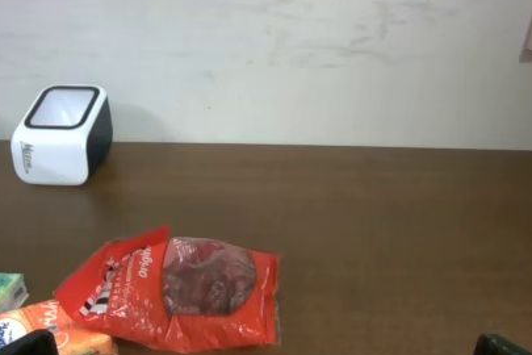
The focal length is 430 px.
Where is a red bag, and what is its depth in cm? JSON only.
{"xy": [177, 293], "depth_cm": 30.9}
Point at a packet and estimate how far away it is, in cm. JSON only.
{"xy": [87, 346], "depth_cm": 27.9}
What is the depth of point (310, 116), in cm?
61.3
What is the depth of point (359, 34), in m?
0.553
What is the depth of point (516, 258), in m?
0.402
